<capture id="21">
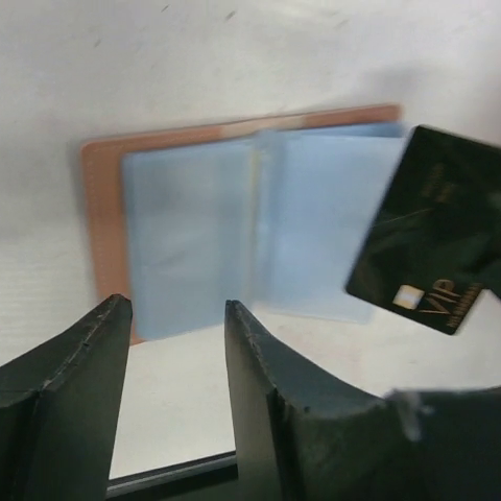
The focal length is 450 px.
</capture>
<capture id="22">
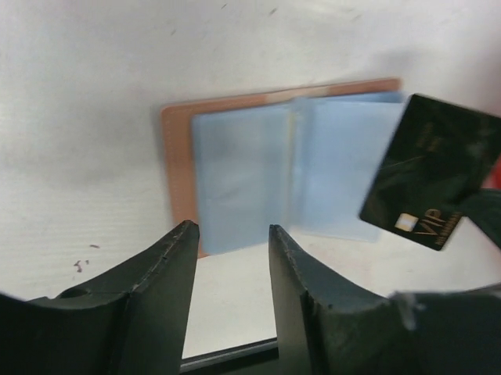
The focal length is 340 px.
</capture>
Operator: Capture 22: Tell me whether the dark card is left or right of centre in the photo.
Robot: right
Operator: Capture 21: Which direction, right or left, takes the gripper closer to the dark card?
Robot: right
